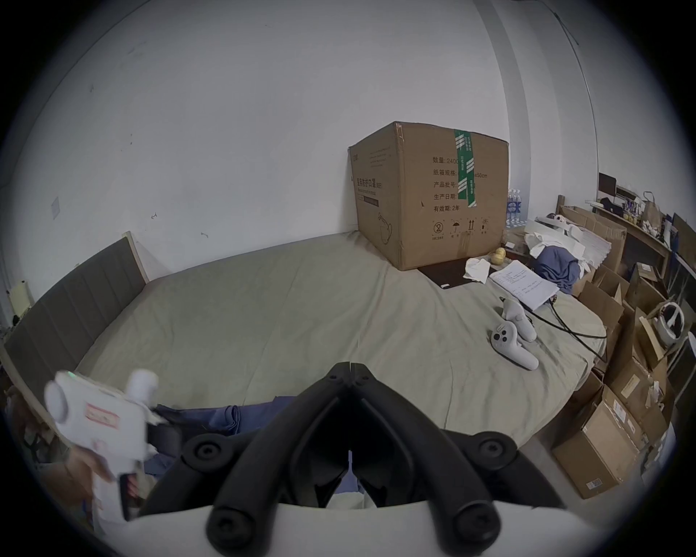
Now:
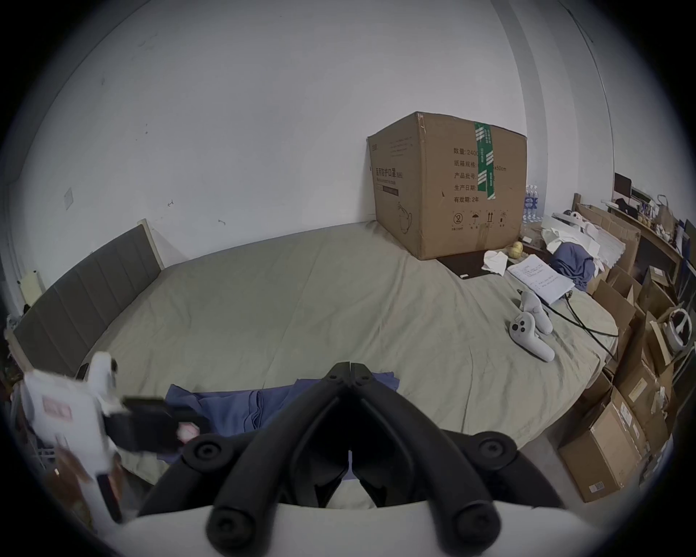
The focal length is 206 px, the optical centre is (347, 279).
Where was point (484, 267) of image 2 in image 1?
[465, 275]
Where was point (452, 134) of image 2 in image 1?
[431, 143]
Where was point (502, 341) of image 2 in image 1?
[484, 352]
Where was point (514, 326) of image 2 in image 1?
[496, 336]
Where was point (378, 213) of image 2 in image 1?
[360, 223]
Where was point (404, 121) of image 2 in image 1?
[382, 131]
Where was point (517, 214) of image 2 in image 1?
[499, 220]
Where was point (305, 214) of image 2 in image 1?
[288, 226]
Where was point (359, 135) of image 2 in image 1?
[341, 145]
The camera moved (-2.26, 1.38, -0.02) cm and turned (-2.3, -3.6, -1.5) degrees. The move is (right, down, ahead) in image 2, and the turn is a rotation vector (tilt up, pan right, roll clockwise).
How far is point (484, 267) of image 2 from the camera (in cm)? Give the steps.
Same point in image 1: (465, 275)
Lens distortion: too large to triangulate
Depth: about 58.7 cm
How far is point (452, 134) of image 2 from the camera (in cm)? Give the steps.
Same point in image 1: (431, 143)
Lens distortion: too large to triangulate
Depth: about 48.5 cm
